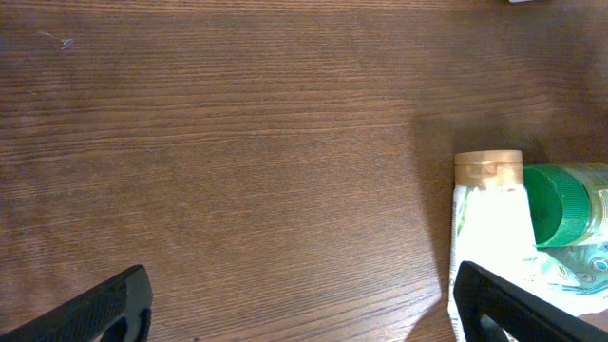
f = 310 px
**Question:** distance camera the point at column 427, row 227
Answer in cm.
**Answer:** Relative to the camera, the point at column 427, row 227 sits at a depth of 27.0cm.

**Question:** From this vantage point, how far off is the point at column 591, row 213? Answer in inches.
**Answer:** From the lens, the point at column 591, row 213 is about 8.8in away.

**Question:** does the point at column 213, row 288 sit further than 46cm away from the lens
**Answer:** No

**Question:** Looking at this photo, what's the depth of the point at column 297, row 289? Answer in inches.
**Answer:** The distance between the lens and the point at column 297, row 289 is 9.6in.

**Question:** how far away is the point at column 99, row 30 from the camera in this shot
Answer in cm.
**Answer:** The estimated depth of the point at column 99, row 30 from the camera is 22.9cm.

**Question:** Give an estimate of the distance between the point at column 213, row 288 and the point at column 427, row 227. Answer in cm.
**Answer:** From the point at column 213, row 288 to the point at column 427, row 227 it is 18.4cm.

